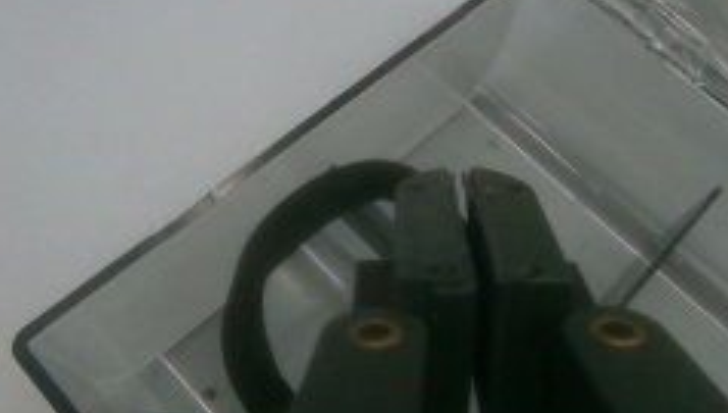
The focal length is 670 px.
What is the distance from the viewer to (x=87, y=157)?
0.16 m

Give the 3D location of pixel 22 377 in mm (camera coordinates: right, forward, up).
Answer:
(-70, 142, -35)

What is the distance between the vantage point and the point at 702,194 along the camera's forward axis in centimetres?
14.7

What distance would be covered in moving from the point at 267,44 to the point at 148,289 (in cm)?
8.8

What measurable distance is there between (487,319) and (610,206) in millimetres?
99

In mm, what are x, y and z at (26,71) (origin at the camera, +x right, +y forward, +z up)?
(-86, 173, 35)

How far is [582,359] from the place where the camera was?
0.209ft

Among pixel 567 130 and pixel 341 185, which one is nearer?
pixel 341 185

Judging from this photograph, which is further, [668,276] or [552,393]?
[668,276]

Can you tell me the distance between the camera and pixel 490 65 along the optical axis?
166 millimetres

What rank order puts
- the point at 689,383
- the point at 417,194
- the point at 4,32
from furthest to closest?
the point at 4,32 > the point at 417,194 > the point at 689,383

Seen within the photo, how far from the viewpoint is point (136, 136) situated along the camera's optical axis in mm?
167

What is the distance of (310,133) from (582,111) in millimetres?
77

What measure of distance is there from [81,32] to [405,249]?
5.40 inches

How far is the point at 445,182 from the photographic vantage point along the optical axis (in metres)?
0.10

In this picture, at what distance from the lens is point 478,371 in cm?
7.8

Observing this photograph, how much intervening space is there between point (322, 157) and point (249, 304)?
0.136ft

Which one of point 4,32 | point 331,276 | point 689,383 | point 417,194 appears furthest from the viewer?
point 4,32

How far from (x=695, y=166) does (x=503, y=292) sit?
0.09 m

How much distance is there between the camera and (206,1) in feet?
0.61

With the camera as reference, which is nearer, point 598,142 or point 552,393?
point 552,393

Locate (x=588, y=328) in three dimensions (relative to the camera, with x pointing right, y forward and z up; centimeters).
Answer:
(2.3, 6.8, -1.3)

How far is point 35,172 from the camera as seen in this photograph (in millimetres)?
161
